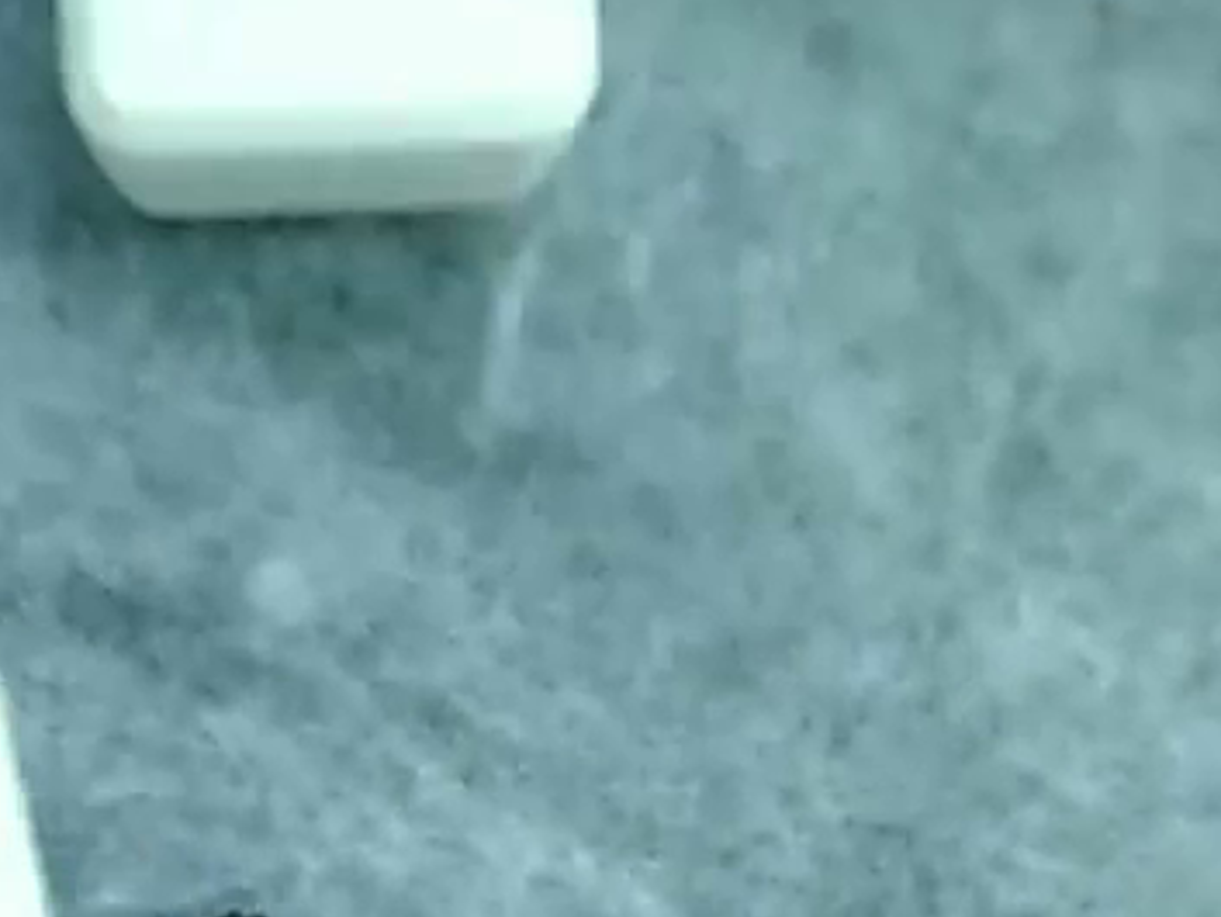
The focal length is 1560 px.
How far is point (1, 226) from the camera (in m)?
0.117
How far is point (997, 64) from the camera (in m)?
0.115
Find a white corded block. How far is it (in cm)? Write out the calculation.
Location: (302, 32)
Edges: (63, 34), (596, 34)
Apparent span = 596 − 63 = 533 px
True span ≈ 3.2 cm
Depth = focal length × true span / apparent span = 1560 × 3.2 / 533 = 9.4 cm
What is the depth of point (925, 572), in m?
0.122
